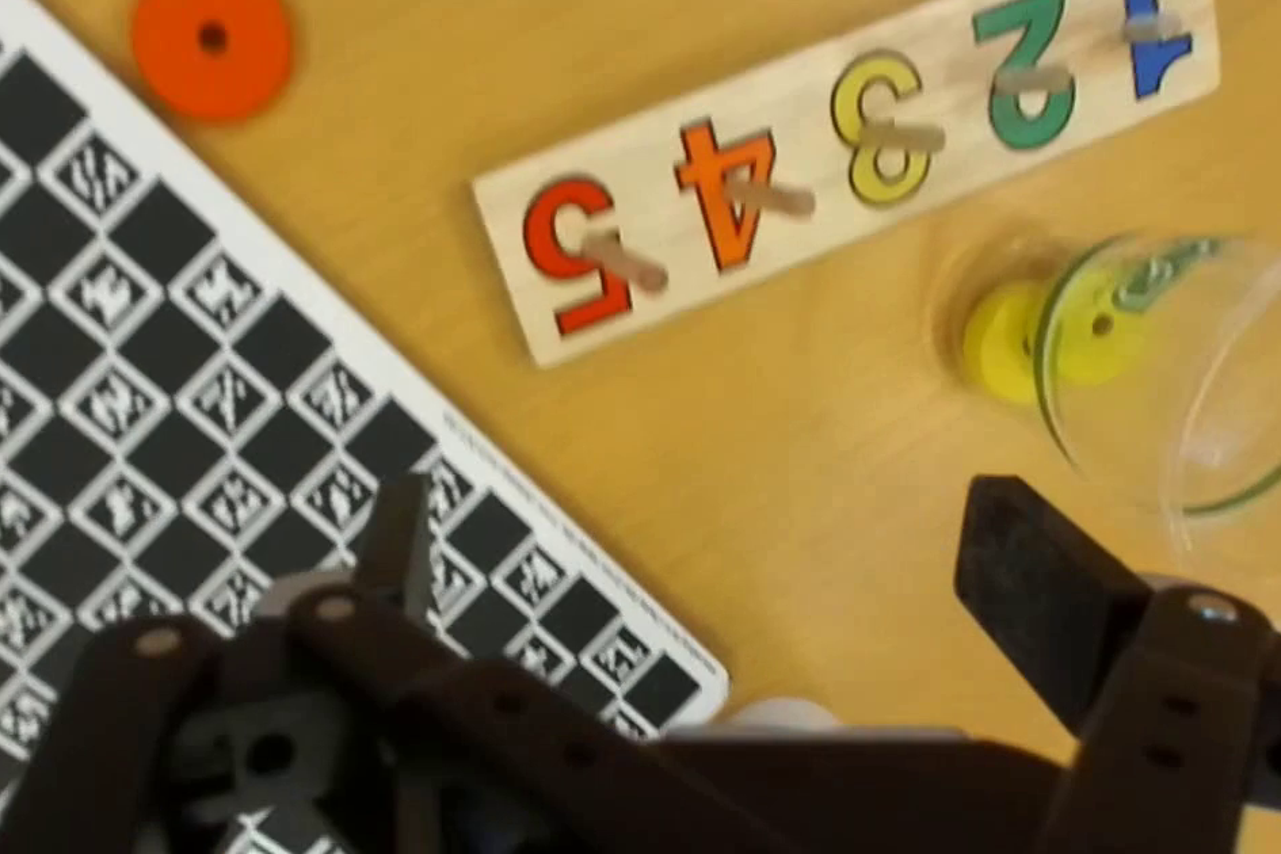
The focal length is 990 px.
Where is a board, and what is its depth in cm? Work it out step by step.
Location: (624, 185)
Edges: (831, 39), (903, 219)
Size in pixels = √((903 - 831)² + (219 - 39)²) = 194 px
True size ≈ 5.5 cm
Depth = focal length · true size / size in pixels = 990 · 5.5 / 194 = 28.1 cm
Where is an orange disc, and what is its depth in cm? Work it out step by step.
Location: (209, 15)
Edges: (132, 39), (290, 39)
Size in pixels = 290 - 132 = 158 px
True size ≈ 3.6 cm
Depth = focal length · true size / size in pixels = 990 · 3.6 / 158 = 22.6 cm
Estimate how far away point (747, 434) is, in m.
0.304
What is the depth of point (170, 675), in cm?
10.1
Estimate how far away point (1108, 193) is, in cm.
30.2
